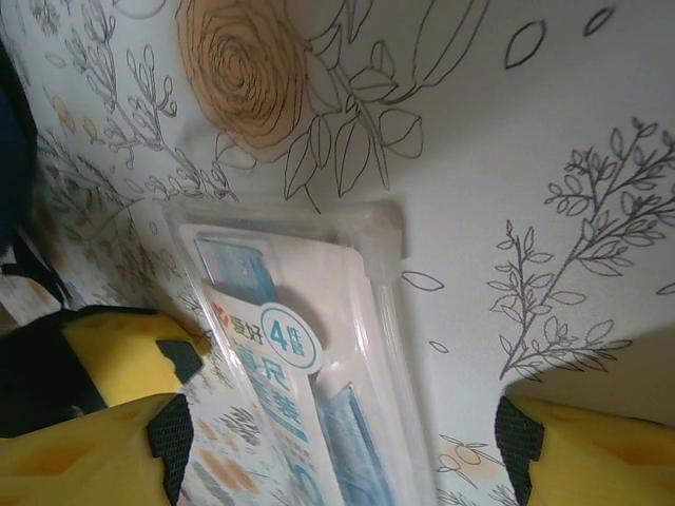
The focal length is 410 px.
farther from camera: the spot at (154, 328) or the spot at (380, 214)?
spot at (154, 328)

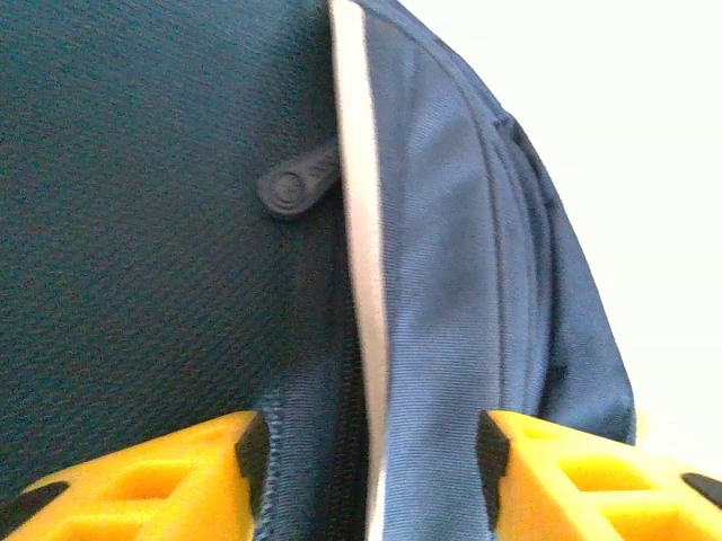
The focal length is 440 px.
farther from camera: the spot at (146, 177) or the spot at (421, 163)?
spot at (421, 163)

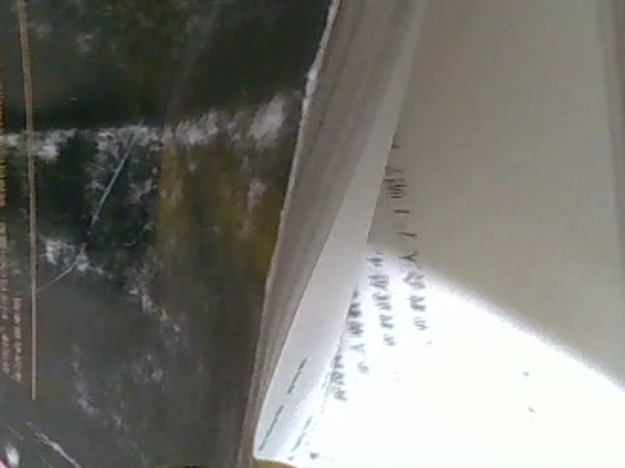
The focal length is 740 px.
farther from camera: the spot at (53, 89) or the spot at (408, 153)?
spot at (53, 89)

